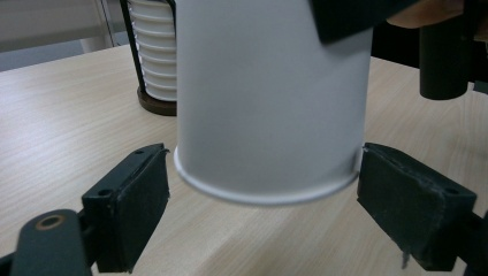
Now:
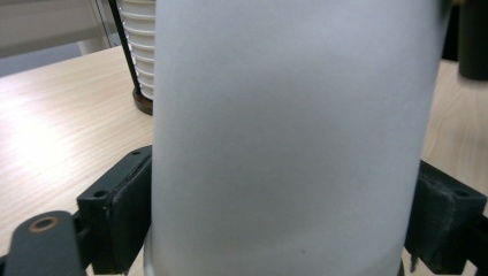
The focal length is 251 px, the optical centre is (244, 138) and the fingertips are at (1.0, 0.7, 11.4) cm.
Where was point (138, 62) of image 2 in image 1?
[145, 62]
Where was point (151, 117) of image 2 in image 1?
[155, 115]
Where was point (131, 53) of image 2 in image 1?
[139, 52]
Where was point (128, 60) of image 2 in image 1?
[135, 59]
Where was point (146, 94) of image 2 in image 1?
[151, 93]
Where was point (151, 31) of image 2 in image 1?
[160, 33]
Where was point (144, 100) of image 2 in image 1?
[148, 99]
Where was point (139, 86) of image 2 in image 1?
[144, 85]
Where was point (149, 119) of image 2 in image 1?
[152, 117]
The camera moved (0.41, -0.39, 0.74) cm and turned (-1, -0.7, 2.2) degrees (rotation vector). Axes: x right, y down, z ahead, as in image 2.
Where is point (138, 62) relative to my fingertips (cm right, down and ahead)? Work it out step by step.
In image 1: (145, 62)
Lens distortion: small
Corrected for the turn = (145, 62) rotated by (1, 0.7, -2.2) degrees = (145, 61)
Shift in x = 145 - 138 = 7 px, too small to triangulate
Estimated depth ≈ 26.4 cm
Right of the camera = (x - centre x) · depth / focal length = (138 - 244) · 26.4 / 251 = -11.1 cm
Down from the camera = (y - centre y) · depth / focal length = (62 - 138) · 26.4 / 251 = -8.0 cm
From the fingertips = (right, down, depth) - fingertips = (-11.1, -8.0, 26.4) - (1.0, 0.7, 11.4) = (-12.1, -8.7, 15.0) cm
Between the fingers? no
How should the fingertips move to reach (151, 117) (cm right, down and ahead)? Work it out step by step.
In image 1: (155, 115)
Lens distortion: small
Corrected for the turn = (155, 115) rotated by (1, 0.7, -2.2) degrees = (157, 114)
Shift in x = 157 - 151 = 6 px, too small to triangulate
Estimated depth ≈ 28.4 cm
Right of the camera = (x - centre x) · depth / focal length = (151 - 244) · 28.4 / 251 = -10.5 cm
Down from the camera = (y - centre y) · depth / focal length = (117 - 138) · 28.4 / 251 = -2.4 cm
From the fingertips = (right, down, depth) - fingertips = (-10.5, -2.4, 28.4) - (1.0, 0.7, 11.4) = (-11.5, -3.1, 17.0) cm
Between the fingers? no
